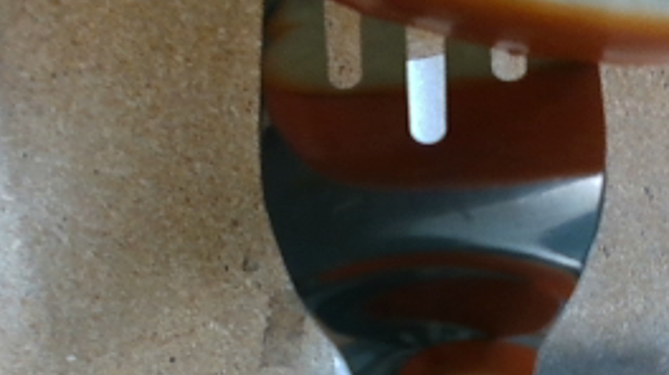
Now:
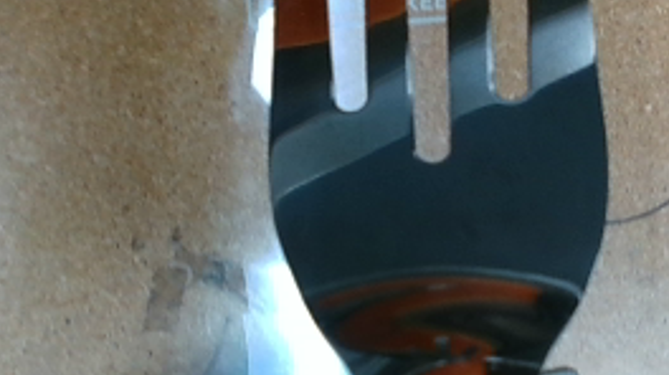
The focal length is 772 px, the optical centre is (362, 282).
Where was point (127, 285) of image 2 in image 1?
[240, 313]
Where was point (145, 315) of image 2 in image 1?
[262, 348]
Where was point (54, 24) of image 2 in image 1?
[141, 3]
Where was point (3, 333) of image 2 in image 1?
out of view
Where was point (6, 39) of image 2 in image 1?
[85, 26]
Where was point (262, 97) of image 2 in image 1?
hidden
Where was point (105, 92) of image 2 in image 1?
[204, 84]
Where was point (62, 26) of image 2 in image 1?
[150, 6]
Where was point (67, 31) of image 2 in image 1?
[156, 12]
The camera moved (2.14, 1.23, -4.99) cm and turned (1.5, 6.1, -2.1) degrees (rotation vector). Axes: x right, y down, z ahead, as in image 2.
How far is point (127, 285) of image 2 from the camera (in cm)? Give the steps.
Match in image 1: (240, 313)
Lens distortion: small
Without the rotation = (240, 313) rotated by (-1.5, -6.1, 2.1) degrees = (152, 328)
Shift in y = 328 - 285 = 43 px
Pixels from centre = 328 - 282 = 46 px
Depth = (focal length × move down - pixels from centre × move ahead) / shift = (772 × 1.23 - 46 × (-4.99)) / 43 = (949.56 - (-229.54)) / 43 = 1179.1 / 43 = 27.4 cm
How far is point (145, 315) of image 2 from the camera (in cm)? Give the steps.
Match in image 1: (262, 348)
Lens distortion: small
Without the rotation = (262, 348) rotated by (-1.5, -6.1, 2.1) degrees = (174, 365)
Shift in y = 365 - 315 = 50 px
Pixels from centre = 365 - 282 = 83 px
Depth = (focal length × move down - pixels from centre × move ahead) / shift = (772 × 1.23 - 83 × (-4.99)) / 50 = (949.56 - (-414.17)) / 50 = 1363.73 / 50 = 27.3 cm
